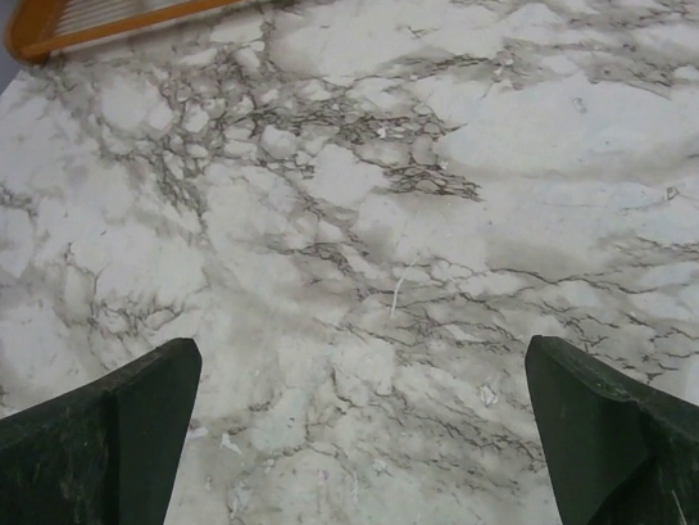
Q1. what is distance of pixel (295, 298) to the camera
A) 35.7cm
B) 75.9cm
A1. A)

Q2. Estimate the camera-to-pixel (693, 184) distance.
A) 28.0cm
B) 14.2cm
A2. A)

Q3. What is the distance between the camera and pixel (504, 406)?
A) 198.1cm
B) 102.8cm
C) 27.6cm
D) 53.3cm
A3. C)

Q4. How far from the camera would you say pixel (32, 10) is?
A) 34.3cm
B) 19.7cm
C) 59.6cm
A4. C)

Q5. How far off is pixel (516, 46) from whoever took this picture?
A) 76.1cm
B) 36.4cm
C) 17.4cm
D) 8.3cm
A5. B)

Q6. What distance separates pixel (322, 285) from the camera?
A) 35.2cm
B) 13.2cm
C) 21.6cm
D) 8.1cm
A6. A)

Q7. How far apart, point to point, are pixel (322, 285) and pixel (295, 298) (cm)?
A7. 2.0cm

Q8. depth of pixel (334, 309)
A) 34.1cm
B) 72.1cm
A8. A)

